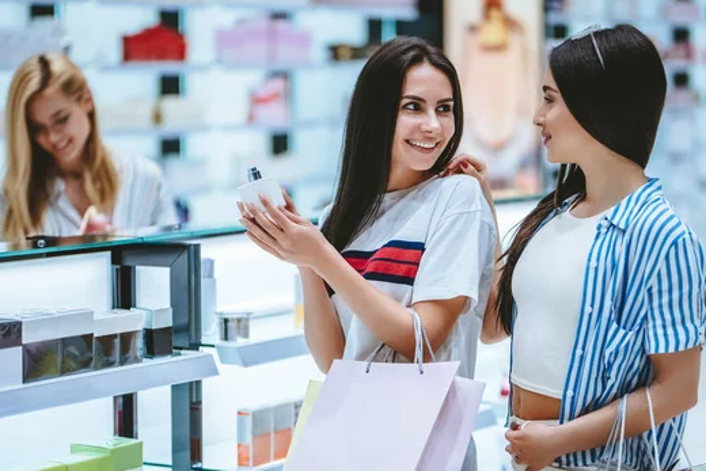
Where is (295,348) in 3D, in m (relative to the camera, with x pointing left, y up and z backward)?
(0.13, -0.25, -4.50)

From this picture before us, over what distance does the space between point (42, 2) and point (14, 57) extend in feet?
1.60

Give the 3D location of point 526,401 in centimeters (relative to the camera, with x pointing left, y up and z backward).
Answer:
(-29, -28, -349)

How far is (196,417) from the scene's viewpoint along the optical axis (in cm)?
430

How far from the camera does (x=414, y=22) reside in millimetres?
13368

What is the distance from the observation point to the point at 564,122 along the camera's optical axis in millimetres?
3370

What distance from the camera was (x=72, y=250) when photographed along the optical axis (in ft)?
13.2

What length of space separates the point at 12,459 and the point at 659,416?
1.49 meters

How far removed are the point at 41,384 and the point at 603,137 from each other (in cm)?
109

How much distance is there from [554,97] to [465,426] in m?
0.58

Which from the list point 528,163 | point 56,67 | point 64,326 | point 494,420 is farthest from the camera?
point 528,163

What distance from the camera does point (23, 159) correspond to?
9.05 m

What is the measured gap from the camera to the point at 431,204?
3.58 m

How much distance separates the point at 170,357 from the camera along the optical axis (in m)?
4.08

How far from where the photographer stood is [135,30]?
12613 millimetres

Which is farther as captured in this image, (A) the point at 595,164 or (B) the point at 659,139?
(B) the point at 659,139

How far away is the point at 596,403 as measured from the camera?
10.8ft

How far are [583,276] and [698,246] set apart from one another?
21cm

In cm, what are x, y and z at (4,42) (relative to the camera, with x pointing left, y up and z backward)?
(178, 99, -1059)

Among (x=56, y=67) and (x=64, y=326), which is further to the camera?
(x=56, y=67)

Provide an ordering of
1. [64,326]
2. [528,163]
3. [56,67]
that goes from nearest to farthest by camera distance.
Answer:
[64,326] < [56,67] < [528,163]

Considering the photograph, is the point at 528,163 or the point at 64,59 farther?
the point at 528,163

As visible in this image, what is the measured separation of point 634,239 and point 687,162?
11.8m
